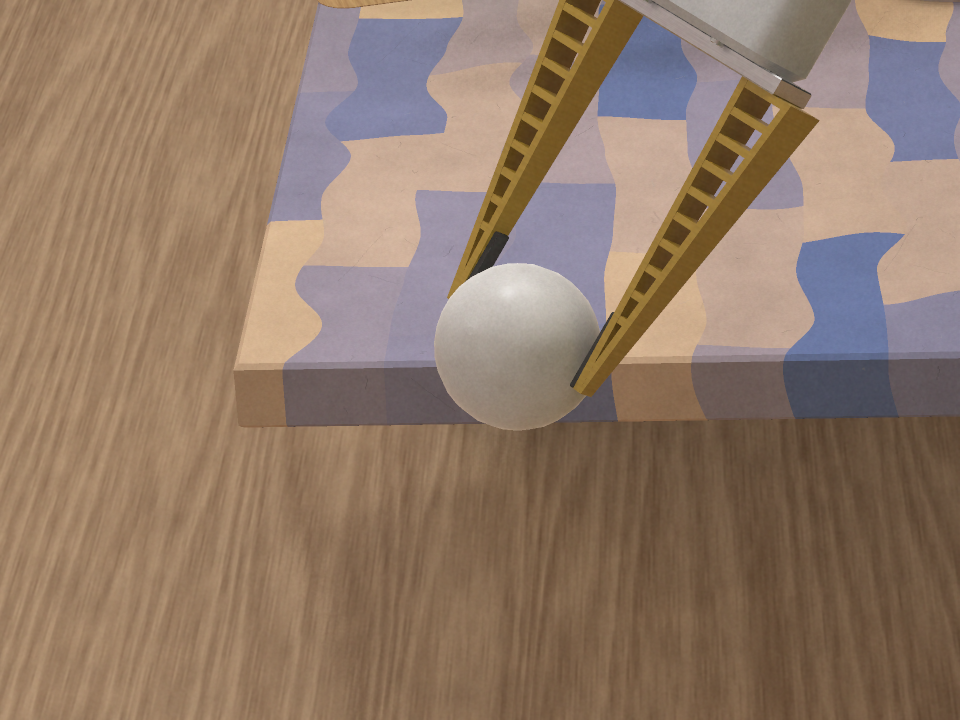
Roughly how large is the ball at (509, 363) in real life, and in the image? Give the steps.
Physical size ≈ 5.6 cm
Edges: (496, 426), (532, 264)
Apparent size = sqrt((532 - 496)^2 + (426 - 264)^2) = 166 px
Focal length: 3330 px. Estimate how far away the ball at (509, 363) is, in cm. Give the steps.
Depth = focal length * physical size / apparent size = 3330 * 5.6 / 166 = 112.3 cm
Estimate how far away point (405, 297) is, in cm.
138.0
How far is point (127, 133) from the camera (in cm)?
316.0
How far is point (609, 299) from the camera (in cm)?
137.0
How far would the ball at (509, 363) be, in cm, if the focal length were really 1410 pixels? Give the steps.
Depth = focal length * physical size / apparent size = 1410 * 5.6 / 166 = 47.6 cm
